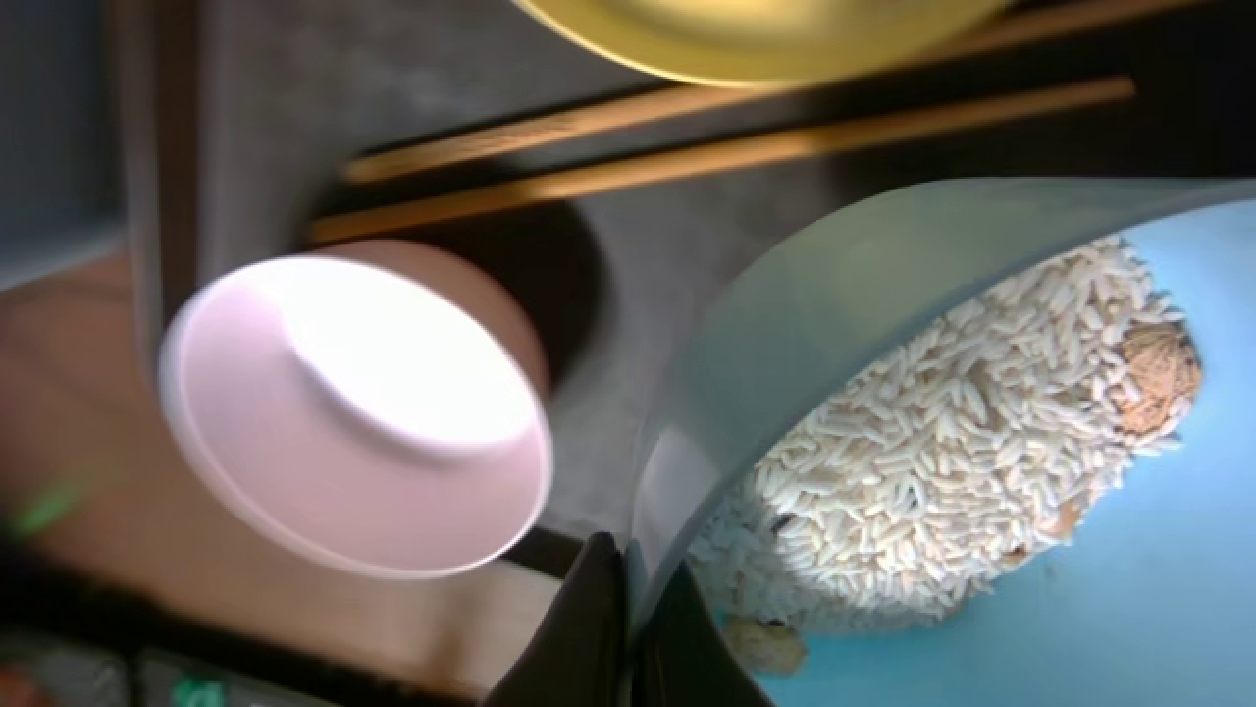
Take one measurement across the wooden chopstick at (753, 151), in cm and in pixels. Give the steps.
Actual span ≈ 24.4 cm
Edges: (313, 229), (1132, 84)
Span in pixels = sqrt((1132 - 313)^2 + (229 - 84)^2) = 832 px
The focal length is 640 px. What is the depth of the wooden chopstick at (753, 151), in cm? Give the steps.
Depth = focal length * actual span / span in pixels = 640 * 24.4 / 832 = 18.8 cm
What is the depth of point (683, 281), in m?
0.208
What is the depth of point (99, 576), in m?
0.329
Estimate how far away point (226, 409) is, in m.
0.212
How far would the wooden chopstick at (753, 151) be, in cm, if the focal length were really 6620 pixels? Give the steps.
Depth = focal length * actual span / span in pixels = 6620 * 24.4 / 832 = 194.1 cm
